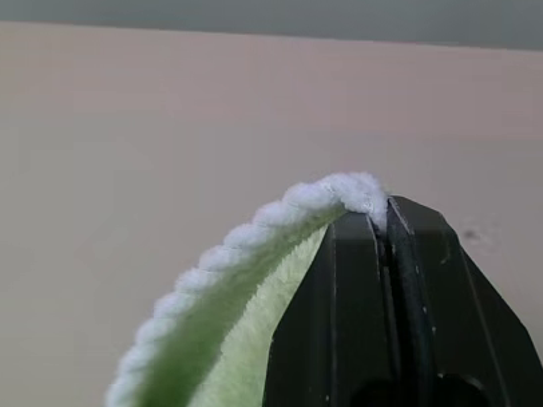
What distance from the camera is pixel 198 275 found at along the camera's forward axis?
0.335 ft

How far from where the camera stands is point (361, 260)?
0.243 ft

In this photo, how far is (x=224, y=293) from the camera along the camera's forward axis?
100 millimetres

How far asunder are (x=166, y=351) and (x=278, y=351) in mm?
45

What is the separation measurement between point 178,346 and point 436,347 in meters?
0.057

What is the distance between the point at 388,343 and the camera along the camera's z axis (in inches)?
2.51

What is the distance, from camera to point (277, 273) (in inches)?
3.92

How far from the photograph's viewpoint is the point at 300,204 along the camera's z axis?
98mm

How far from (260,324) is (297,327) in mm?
30

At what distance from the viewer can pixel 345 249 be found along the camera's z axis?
0.076 metres

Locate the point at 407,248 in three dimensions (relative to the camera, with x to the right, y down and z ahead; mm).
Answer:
(20, 6, 75)

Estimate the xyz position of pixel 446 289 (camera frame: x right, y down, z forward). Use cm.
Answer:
(2.2, 1.1, 6.7)

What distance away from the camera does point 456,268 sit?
0.229 ft

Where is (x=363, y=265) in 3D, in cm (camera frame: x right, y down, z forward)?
(1.3, 0.9, 7.3)

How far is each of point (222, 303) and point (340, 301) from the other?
0.124 ft

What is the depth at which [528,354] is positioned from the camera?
61 mm
